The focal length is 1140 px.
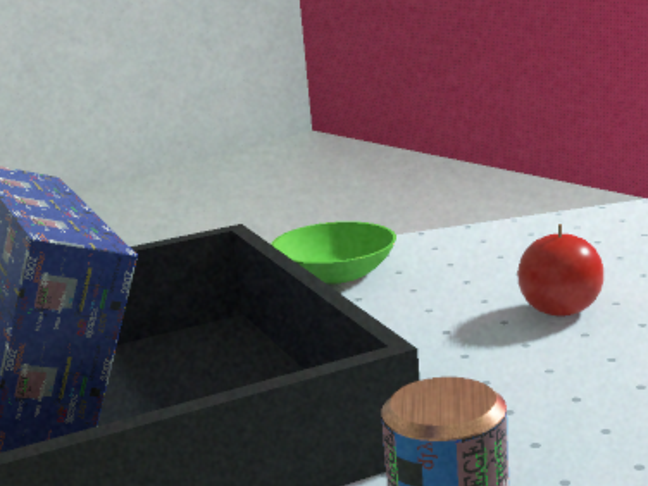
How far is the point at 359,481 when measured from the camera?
0.675 m

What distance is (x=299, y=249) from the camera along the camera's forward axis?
3.422 ft

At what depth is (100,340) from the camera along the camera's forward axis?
649 millimetres

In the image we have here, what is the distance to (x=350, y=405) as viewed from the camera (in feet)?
2.163

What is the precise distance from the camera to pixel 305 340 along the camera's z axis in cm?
80.9

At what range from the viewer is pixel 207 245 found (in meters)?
0.910

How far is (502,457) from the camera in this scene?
46.6 centimetres

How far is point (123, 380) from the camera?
0.839m

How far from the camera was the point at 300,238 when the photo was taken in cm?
104.9
